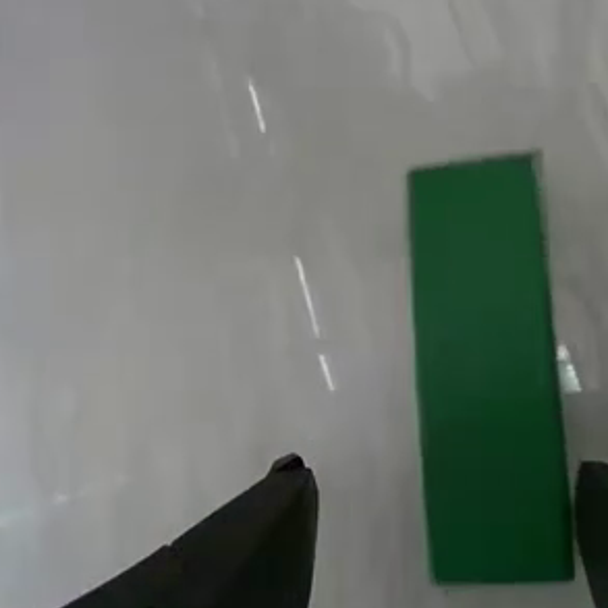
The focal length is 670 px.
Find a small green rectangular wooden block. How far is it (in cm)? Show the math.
Location: (490, 366)
Endpoints: (468, 160), (504, 581)
Size in the image = sqrt((504 - 468)^2 + (581 - 160)^2) = 423 px
Physical size: about 7.3 cm
Distance from the camera = focal length * physical size / size in the image = 670 * 7.3 / 423 = 11.6 cm
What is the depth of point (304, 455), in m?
0.13
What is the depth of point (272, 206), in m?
0.14
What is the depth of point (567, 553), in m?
0.11
